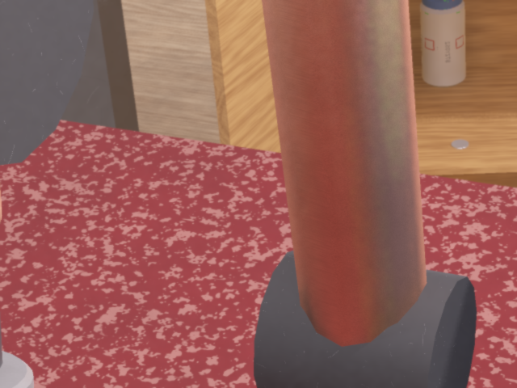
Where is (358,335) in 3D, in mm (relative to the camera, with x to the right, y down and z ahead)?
(52, 75, 854)

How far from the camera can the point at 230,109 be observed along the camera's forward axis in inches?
72.13

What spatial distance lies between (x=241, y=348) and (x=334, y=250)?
31.2cm

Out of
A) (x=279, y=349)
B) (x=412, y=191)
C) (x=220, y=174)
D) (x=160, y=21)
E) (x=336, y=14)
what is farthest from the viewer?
(x=160, y=21)

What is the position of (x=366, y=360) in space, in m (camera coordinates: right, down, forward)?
(0.057, 0.087, 0.855)

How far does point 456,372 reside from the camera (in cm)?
89.6

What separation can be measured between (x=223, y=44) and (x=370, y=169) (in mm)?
1011

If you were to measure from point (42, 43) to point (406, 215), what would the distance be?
14.89 inches

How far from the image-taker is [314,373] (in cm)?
86.9

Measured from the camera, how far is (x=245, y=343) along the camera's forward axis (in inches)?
44.24

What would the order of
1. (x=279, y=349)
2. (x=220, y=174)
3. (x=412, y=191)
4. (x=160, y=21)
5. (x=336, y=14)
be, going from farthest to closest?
1. (x=160, y=21)
2. (x=220, y=174)
3. (x=279, y=349)
4. (x=412, y=191)
5. (x=336, y=14)

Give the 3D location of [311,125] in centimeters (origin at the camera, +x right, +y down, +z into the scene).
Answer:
(2.5, -3.3, 78.0)

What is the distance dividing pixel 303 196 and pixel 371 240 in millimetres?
41

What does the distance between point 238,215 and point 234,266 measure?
7.0cm

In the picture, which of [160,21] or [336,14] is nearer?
[336,14]

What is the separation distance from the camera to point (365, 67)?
759mm

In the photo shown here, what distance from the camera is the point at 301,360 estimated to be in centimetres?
87.0

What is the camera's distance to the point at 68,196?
131.0 cm

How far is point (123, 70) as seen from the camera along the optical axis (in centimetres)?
220.9

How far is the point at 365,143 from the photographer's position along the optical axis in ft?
2.57

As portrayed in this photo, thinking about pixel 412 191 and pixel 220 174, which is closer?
pixel 412 191

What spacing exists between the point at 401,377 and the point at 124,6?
2733 mm

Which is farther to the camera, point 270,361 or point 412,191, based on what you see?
point 270,361
